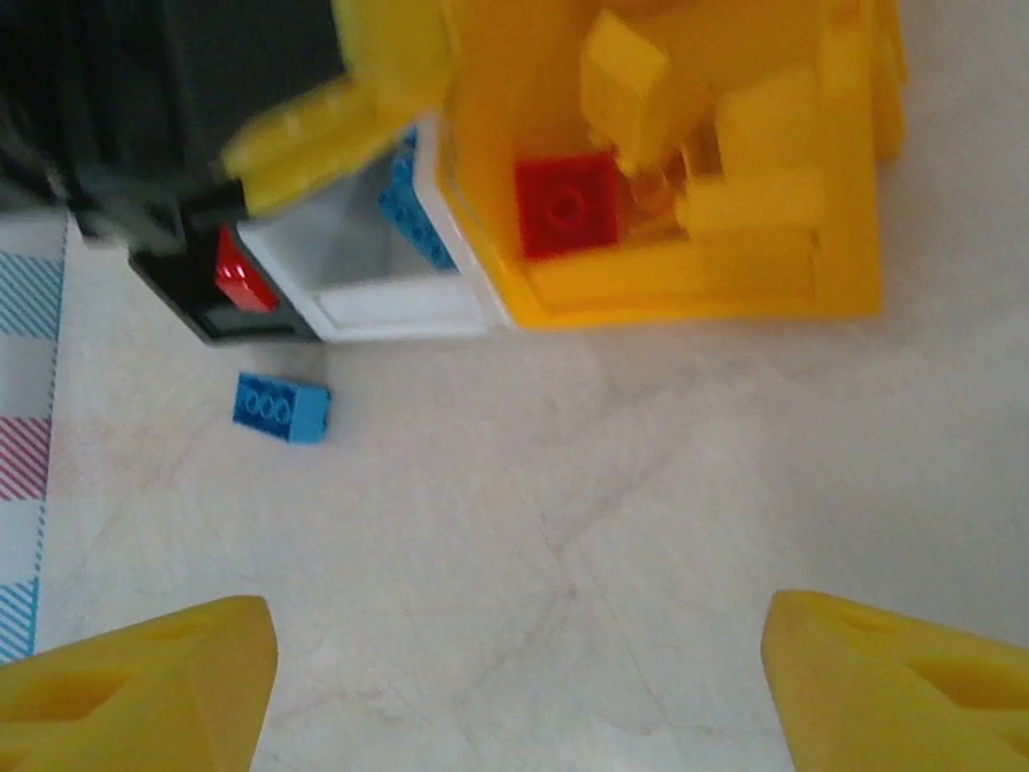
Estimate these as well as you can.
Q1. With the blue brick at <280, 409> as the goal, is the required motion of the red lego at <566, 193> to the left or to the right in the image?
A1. left

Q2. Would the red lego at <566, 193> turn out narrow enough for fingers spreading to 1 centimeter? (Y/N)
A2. N

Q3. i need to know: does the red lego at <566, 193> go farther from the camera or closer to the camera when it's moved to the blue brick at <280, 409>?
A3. farther

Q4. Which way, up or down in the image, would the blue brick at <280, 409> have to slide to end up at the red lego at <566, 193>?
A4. up

